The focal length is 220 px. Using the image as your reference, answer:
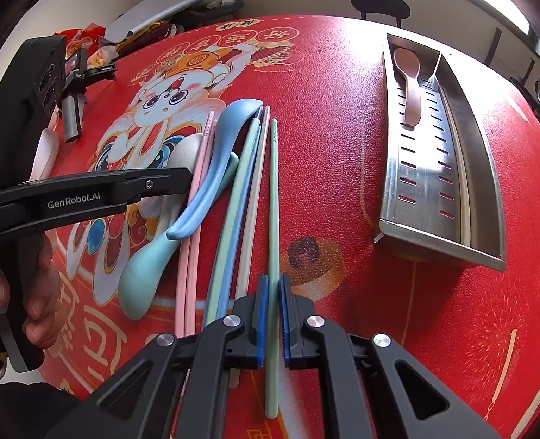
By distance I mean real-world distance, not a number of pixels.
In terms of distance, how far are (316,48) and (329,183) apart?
0.23 m

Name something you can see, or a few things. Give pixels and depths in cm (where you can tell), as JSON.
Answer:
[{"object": "red tablecloth", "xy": [344, 159], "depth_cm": 15.6}, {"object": "mint spoon", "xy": [144, 271], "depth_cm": 12.6}, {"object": "single pale green chopstick", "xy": [273, 208], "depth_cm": 14.7}, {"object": "cream chopstick", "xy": [255, 201], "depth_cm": 15.1}, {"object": "pink spoon", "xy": [409, 85], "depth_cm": 15.4}, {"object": "stainless steel utensil tray", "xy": [485, 187]}]

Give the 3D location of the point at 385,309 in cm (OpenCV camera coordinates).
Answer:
(7.3, 5.6, 11.3)

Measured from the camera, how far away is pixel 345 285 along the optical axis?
0.406 ft

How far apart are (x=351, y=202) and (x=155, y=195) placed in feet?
0.43

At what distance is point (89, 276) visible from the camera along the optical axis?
158 millimetres

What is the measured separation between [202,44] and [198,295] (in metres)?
0.43

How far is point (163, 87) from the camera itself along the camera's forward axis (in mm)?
250

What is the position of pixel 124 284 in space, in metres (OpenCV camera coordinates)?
(-0.103, 0.045, 0.123)

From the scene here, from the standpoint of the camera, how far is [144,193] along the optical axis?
0.12 m

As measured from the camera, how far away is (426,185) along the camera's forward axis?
0.445 feet

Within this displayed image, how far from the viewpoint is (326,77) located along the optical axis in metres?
0.20

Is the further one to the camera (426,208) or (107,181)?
(426,208)

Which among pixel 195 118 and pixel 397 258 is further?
pixel 195 118

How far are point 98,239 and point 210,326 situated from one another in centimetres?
18.2

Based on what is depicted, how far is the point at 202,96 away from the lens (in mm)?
217

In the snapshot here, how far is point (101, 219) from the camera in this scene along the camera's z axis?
0.18m

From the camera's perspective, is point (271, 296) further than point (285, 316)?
Yes
